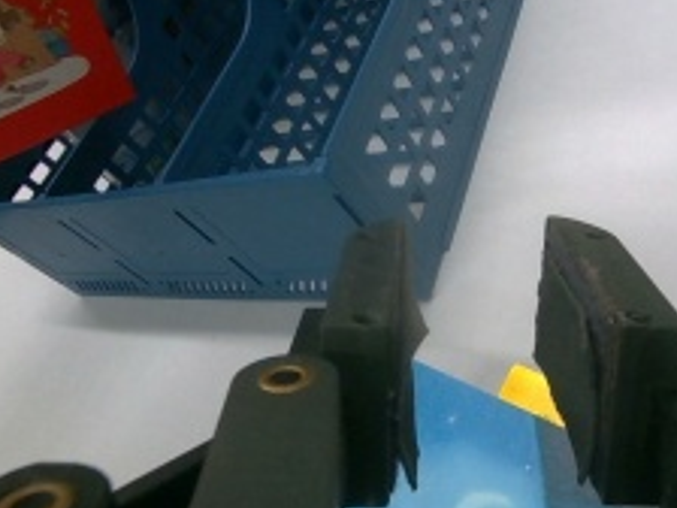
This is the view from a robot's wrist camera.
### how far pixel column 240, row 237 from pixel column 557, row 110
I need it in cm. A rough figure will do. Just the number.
16

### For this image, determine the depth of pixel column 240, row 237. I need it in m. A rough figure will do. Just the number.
0.28

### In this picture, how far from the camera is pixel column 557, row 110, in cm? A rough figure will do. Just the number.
30

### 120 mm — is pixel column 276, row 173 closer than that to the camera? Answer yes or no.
No

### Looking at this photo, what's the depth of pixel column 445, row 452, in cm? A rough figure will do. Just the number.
20

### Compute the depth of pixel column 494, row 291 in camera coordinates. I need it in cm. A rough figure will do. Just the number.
27

